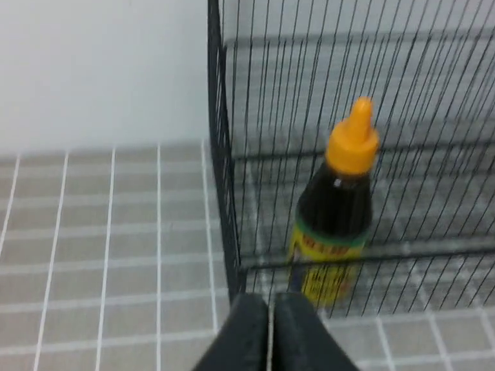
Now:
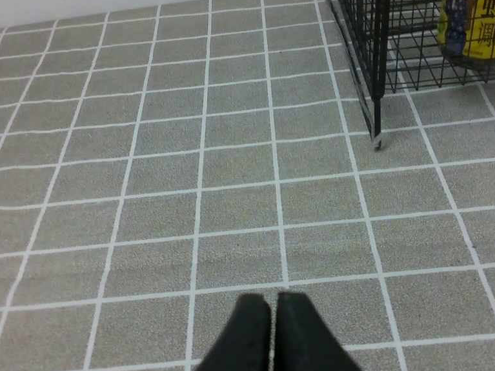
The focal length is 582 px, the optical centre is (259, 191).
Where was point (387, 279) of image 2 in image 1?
out of view
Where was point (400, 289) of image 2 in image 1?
out of view
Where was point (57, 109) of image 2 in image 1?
out of view
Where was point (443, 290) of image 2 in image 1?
out of view
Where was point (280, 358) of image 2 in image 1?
on the gripper
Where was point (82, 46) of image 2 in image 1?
out of view
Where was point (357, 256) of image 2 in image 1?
out of view
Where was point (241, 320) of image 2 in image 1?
on the gripper
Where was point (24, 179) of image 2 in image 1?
out of view
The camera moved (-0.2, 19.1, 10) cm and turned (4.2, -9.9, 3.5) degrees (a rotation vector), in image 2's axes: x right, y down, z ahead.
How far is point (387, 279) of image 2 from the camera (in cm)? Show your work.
Match in image 1: out of view, so can't triangulate
Depth by eye ≈ 29.1 cm
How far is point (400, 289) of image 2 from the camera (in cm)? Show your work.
Match in image 1: out of view, so can't triangulate
Depth by eye ≈ 28.5 cm
